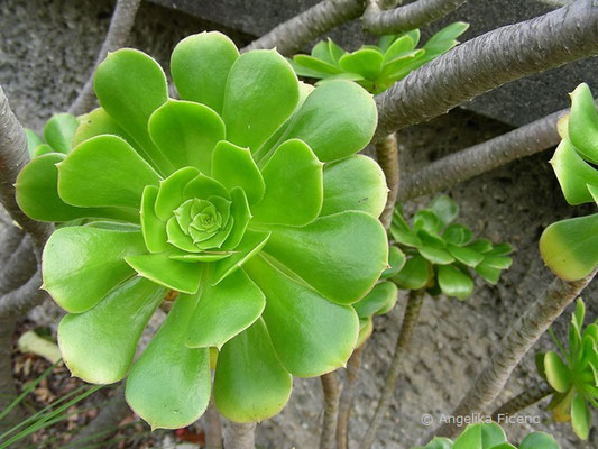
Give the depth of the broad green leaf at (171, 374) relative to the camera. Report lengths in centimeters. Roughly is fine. 39 cm
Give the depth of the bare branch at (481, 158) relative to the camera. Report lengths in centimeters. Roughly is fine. 60 cm
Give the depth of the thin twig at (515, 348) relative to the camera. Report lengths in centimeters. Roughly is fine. 50 cm
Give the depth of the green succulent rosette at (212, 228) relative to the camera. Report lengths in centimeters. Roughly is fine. 42 cm
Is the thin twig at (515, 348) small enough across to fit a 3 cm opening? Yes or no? Yes
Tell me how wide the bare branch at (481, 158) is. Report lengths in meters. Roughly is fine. 0.02 m
